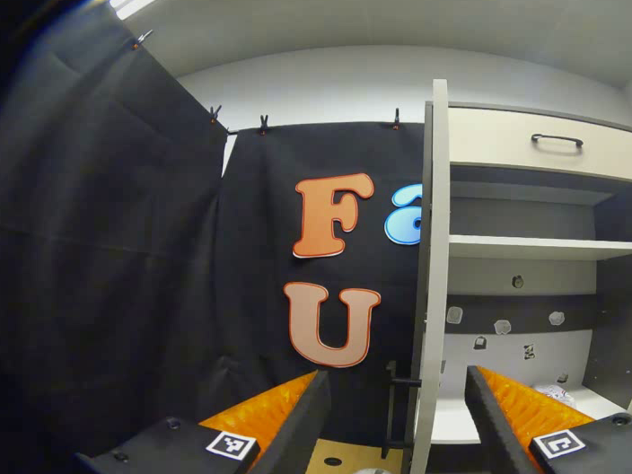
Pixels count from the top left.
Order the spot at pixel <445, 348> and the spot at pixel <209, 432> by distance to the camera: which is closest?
the spot at pixel <209, 432>
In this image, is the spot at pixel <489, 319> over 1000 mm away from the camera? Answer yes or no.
no
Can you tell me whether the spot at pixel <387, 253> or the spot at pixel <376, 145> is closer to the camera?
the spot at pixel <387, 253>
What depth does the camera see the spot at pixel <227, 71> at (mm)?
1907 mm
